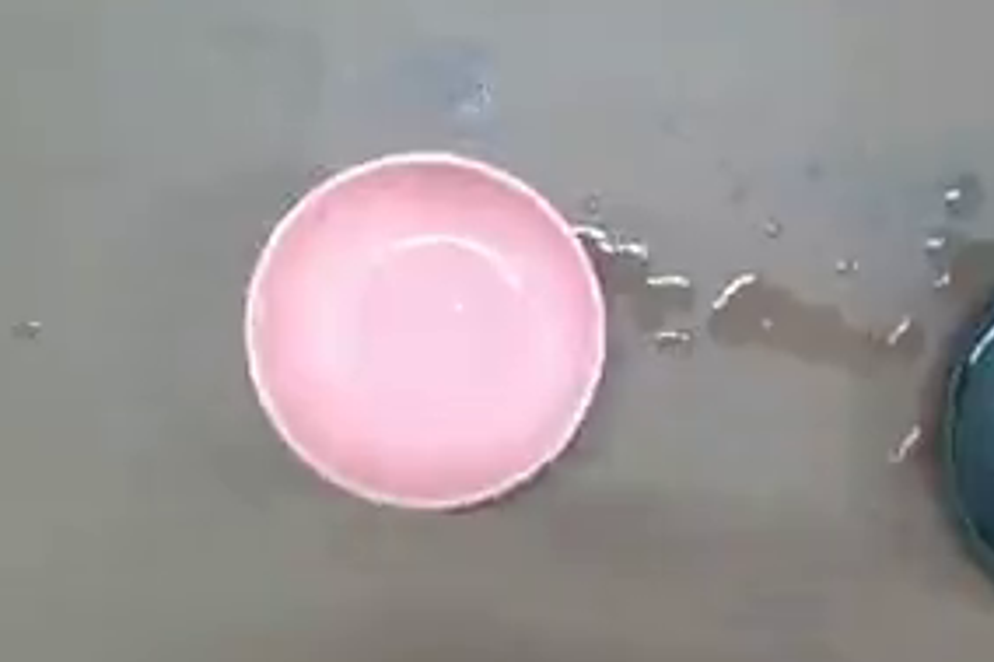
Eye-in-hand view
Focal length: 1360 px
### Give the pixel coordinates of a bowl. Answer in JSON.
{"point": [428, 331]}

